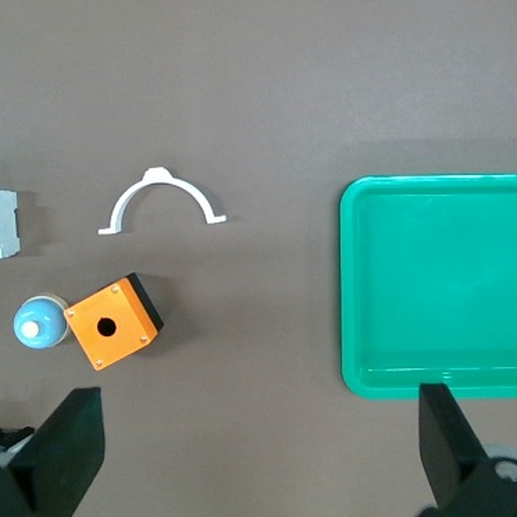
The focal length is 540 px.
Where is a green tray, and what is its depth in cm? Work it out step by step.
Position in the image: (482, 281)
Endpoints: (483, 175), (486, 396)
Size in pixels = √((486 − 483)² + (396 − 175)²) = 221 px
Actual size ≈ 26.0 cm
Depth = focal length × actual size / size in pixels = 540 × 26.0 / 221 = 63.5 cm
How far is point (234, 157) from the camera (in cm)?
64.0
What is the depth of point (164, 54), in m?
0.633
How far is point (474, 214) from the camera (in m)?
0.638
